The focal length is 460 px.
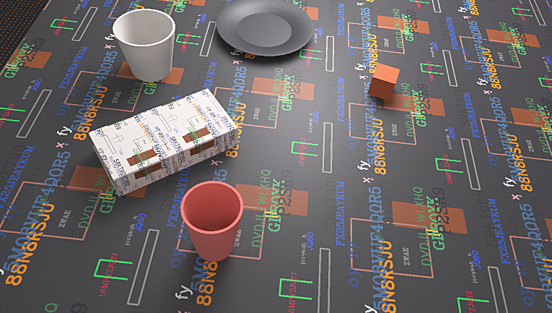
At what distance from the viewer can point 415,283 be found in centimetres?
54.9

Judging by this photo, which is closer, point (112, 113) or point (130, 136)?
point (130, 136)

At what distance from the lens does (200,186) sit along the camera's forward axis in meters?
0.51

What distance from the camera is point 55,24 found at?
793 mm

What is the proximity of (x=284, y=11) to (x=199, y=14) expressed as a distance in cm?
15.5

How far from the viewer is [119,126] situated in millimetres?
616

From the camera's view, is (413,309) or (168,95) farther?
(168,95)

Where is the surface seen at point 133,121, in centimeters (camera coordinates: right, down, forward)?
(-19.0, -4.6, 62.3)

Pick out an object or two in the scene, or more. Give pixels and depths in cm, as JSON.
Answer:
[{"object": "cup", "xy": [212, 215], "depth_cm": 55.4}, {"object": "box", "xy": [163, 140], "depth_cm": 60.7}, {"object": "plate", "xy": [264, 25], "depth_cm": 82.9}]

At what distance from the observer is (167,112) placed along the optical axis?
2.092 feet

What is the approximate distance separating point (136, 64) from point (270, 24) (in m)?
0.26

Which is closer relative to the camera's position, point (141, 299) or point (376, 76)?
point (141, 299)

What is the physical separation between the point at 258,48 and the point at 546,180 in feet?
1.61

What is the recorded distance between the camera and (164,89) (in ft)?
2.36

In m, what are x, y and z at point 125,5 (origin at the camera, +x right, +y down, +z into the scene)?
(-0.271, -0.271, 0.841)

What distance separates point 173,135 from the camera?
61.3cm

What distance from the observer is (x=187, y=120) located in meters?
0.63
